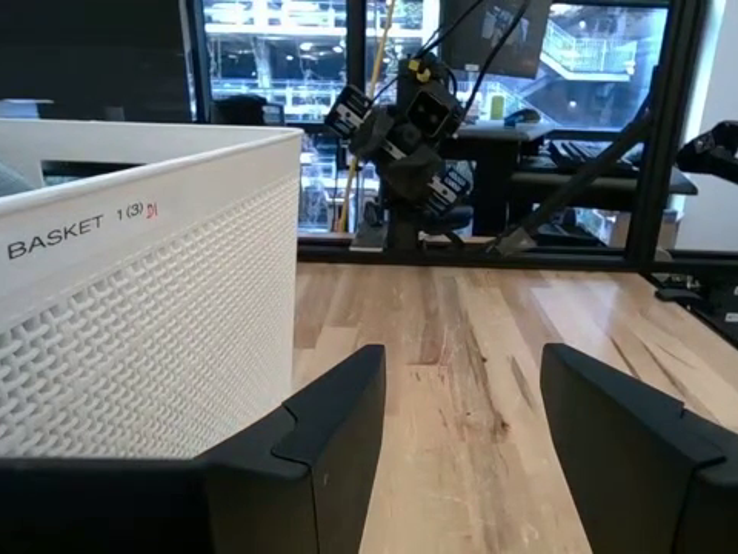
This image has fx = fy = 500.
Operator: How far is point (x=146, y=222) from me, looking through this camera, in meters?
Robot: From the lens, point (x=146, y=222) is about 0.144m away.
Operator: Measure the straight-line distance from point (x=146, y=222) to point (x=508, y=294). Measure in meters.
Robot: The direct distance between point (x=146, y=222) and point (x=508, y=294) works out to 0.534m.
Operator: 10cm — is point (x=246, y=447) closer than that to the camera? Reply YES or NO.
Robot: YES
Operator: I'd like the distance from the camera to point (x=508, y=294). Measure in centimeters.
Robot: The camera sees point (x=508, y=294) at a depth of 62.1cm.
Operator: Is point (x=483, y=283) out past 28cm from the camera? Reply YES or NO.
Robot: YES
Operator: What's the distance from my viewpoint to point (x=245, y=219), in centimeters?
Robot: From where the picture was taken, point (x=245, y=219) is about 21.2cm away.
